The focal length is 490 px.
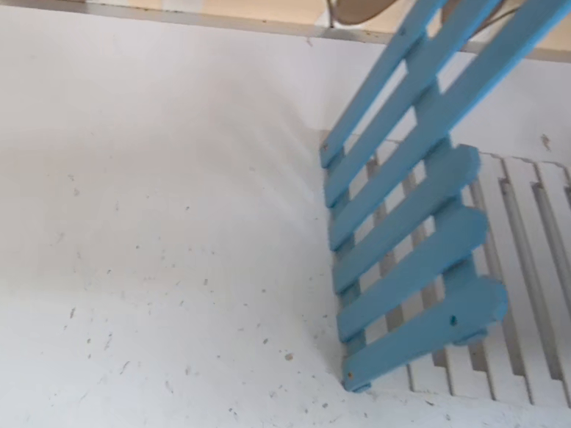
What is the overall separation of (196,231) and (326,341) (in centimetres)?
12.9

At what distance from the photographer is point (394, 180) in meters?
0.363

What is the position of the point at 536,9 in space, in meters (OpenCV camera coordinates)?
(0.105, -0.086, 0.271)

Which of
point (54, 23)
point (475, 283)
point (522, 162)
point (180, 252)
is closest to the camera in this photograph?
point (475, 283)

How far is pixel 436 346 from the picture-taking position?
0.973ft

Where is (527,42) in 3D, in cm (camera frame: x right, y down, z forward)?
(10.4, -7.3, 27.4)

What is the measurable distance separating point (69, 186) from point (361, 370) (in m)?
0.259

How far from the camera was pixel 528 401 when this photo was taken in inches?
17.31

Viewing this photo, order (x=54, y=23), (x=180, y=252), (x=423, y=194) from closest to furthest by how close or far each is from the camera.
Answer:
(x=423, y=194), (x=180, y=252), (x=54, y=23)

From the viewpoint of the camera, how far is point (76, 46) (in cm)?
44.8

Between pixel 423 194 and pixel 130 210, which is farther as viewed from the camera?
pixel 130 210

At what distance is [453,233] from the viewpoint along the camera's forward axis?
0.295 meters

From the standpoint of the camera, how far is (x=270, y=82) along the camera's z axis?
1.669 ft

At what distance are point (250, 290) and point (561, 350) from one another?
24.8cm

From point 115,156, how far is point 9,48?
0.495 ft

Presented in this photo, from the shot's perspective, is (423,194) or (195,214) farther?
(195,214)

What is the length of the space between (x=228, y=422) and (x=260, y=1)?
406mm

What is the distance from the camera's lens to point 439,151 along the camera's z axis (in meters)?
0.330

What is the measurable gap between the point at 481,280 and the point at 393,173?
0.361 feet

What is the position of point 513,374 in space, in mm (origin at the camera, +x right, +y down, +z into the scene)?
(164, 118, 445)

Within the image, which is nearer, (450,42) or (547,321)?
(450,42)

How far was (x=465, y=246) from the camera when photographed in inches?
11.24

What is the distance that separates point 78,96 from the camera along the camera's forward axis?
0.424m
